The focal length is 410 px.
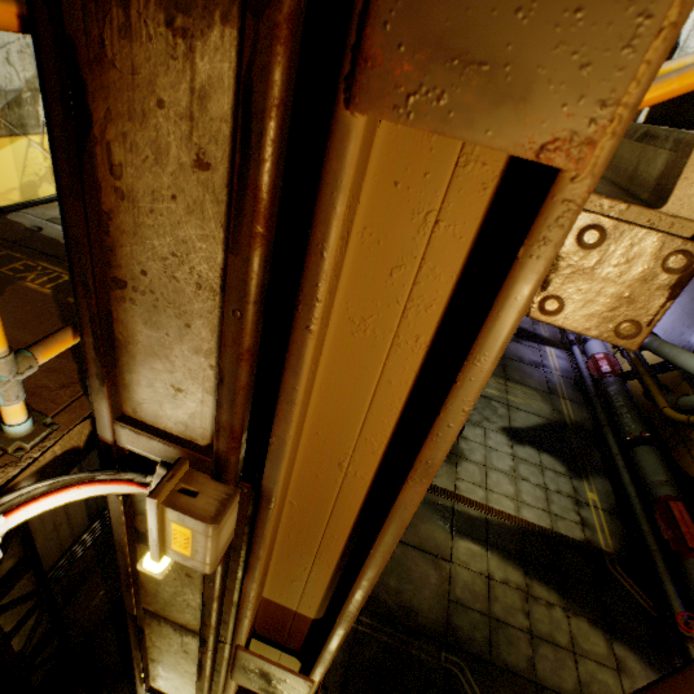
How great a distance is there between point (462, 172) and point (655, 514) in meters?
12.2

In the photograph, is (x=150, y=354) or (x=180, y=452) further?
(x=180, y=452)

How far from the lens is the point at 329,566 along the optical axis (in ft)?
6.08

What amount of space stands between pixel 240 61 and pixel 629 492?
12974 millimetres

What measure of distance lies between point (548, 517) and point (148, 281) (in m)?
10.8

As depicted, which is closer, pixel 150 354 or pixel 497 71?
pixel 497 71

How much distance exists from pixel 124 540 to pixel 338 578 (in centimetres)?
105

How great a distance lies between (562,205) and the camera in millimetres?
785

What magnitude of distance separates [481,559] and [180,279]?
357 inches

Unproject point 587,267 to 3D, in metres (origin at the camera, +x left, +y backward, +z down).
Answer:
(-0.88, -1.58, -0.29)

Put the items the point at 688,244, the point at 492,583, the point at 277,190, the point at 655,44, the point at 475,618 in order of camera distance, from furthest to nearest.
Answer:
the point at 492,583, the point at 475,618, the point at 688,244, the point at 277,190, the point at 655,44

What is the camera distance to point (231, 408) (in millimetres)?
1299

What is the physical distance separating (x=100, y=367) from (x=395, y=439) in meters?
1.03

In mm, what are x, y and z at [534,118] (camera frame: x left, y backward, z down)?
(-311, -717, -382)

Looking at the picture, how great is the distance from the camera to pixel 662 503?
33.4ft

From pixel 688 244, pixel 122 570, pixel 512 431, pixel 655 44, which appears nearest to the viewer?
pixel 655 44

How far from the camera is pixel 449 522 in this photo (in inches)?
352

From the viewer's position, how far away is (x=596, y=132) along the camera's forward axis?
2.32ft

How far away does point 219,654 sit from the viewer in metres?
2.51

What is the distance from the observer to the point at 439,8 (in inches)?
26.6

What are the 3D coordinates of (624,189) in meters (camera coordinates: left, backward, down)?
(-1.15, -1.79, -0.65)

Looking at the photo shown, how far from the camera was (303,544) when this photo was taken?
1823 mm

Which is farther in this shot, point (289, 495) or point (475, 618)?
point (475, 618)
